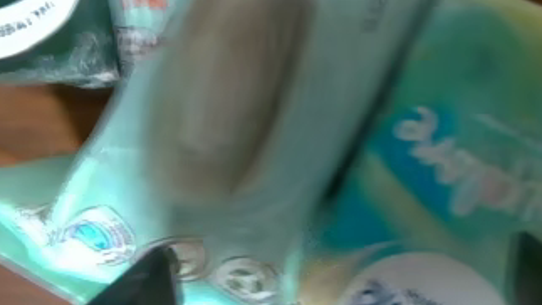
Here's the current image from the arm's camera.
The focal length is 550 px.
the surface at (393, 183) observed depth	101 millimeters
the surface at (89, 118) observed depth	142 millimeters
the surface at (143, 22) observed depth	99 millimeters
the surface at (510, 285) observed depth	101 millimeters
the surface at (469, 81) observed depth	97 millimeters
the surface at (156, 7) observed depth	97 millimeters
